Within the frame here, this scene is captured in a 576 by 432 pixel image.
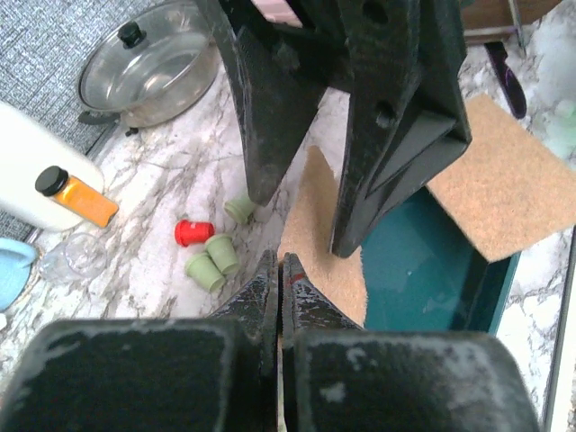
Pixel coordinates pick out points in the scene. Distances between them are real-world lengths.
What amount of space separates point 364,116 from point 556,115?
0.391 metres

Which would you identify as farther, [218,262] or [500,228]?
[218,262]

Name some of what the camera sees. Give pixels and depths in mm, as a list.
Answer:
- basket (423, 270): 356 mm

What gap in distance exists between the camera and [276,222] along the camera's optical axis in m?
0.442

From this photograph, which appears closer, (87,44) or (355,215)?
(355,215)

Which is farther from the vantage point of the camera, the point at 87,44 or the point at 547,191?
the point at 87,44

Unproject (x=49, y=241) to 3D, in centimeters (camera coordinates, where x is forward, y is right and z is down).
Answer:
(56.5, -38.6, 3.9)

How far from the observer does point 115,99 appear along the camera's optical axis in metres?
0.650

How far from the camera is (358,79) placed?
0.374ft

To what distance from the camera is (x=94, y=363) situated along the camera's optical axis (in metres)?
0.032

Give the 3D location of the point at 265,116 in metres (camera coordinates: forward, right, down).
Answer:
(0.177, -0.011, -0.051)

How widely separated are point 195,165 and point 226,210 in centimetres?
13.4

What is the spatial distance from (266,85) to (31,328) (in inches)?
20.71

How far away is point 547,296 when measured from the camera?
0.312m

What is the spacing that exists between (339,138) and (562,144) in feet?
0.812

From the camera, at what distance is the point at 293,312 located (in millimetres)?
85

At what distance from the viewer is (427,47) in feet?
0.359

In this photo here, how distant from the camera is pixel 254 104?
0.168m
